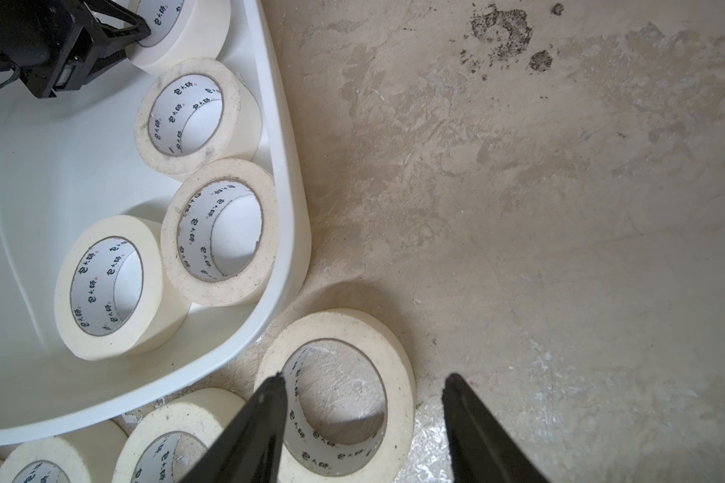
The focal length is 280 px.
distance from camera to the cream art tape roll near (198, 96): 29.7 cm
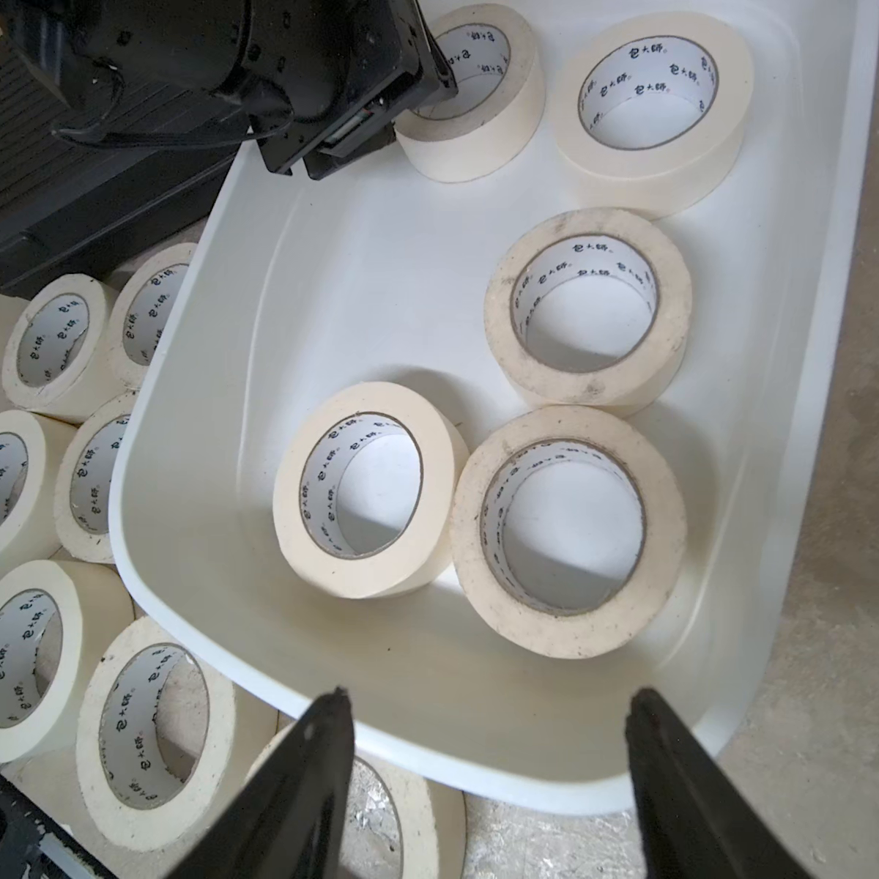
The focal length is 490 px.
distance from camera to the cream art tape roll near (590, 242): 28.7 cm
